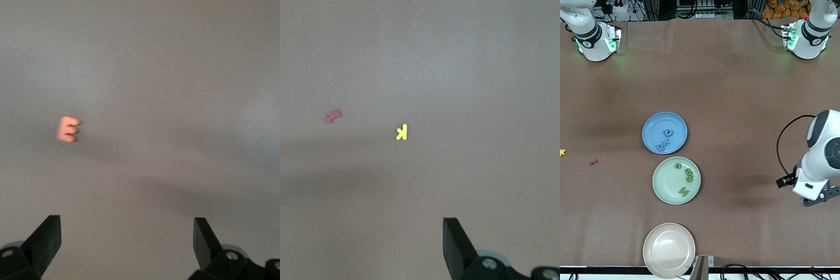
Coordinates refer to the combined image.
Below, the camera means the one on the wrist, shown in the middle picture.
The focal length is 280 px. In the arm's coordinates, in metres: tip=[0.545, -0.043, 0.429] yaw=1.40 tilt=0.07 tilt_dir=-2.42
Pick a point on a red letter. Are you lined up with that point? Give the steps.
Red letter: at (333, 116)
Going straight down, the gripper lands at: (383, 133)
Offset right in the picture ≈ -0.105 m
Offset up in the picture ≈ 0.037 m
Picture right, in the arm's axes = (cos(yaw), sin(yaw)) = (cos(1.40), sin(1.40)) = (0.170, 0.985)
Picture up, in the arm's axes = (-sin(yaw), cos(yaw)) = (-0.985, 0.170)
Move = offset right × picture right + offset up × picture up = -0.105 × (0.170, 0.985) + 0.037 × (-0.985, 0.170) = (-0.054, -0.097) m
Goal = tip + move = (0.545, -0.043) + (-0.054, -0.097) = (0.491, -0.140) m
Length of the move = √((-0.054)² + (-0.097)²) = 0.111 m
Lined up (within 0.02 m)? 0.111 ≥ 0.02, so no
